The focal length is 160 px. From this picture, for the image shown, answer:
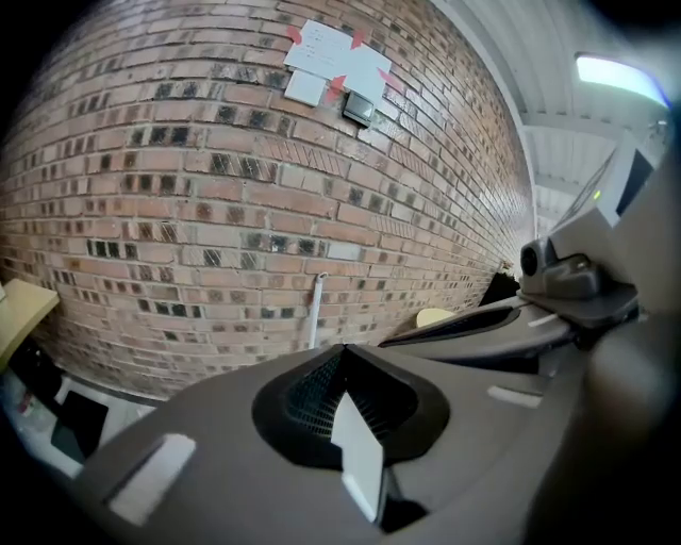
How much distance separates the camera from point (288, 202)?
393mm

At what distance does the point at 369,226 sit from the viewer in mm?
526

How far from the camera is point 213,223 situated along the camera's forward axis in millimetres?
332

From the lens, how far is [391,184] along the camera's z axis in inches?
19.30

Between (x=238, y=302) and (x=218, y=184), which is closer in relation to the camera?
(x=218, y=184)

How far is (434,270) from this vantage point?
820 millimetres

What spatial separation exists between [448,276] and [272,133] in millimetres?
1127

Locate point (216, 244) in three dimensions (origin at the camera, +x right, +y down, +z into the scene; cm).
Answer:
(-32.5, -6.9, 35.5)

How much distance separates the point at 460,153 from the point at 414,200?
0.407 metres

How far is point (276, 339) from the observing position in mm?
558

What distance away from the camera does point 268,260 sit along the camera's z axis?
435 millimetres

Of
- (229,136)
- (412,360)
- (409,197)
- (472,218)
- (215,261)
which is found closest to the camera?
(412,360)

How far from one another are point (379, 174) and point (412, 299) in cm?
65.9

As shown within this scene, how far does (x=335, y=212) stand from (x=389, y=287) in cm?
42.5

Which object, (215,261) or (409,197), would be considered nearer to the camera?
(215,261)

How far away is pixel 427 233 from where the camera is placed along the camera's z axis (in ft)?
2.195

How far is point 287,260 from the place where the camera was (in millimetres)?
458

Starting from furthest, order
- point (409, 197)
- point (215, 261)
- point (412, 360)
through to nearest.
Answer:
point (409, 197) > point (215, 261) > point (412, 360)

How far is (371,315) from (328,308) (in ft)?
0.805

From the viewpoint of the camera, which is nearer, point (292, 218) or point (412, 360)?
point (412, 360)

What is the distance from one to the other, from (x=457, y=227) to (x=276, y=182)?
35.29 inches

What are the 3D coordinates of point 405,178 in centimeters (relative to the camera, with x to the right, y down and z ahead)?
(23.0, -32.9, 50.3)

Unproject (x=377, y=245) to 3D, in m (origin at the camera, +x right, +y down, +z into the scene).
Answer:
(0.131, -0.092, 0.573)
